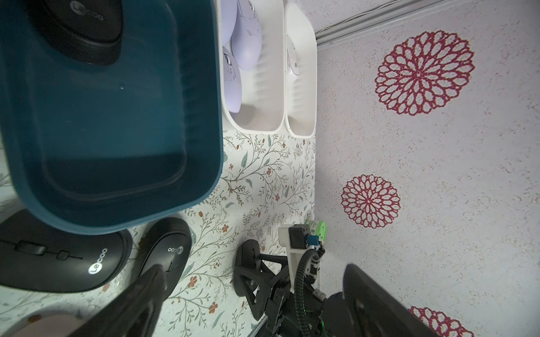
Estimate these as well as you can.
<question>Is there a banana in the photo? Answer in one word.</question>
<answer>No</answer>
<question>Under 0.1 m from my fingertips to the black mouse at (79, 29)? (yes/no)</question>
<answer>No.</answer>
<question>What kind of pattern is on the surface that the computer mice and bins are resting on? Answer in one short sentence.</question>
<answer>The surface has a floral pattern on a white background.</answer>
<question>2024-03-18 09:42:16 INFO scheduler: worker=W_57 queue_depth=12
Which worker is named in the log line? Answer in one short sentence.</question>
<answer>The worker named in the log line is W_57.</answer>
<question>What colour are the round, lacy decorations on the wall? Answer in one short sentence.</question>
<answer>The round, lacy decorations are red.</answer>
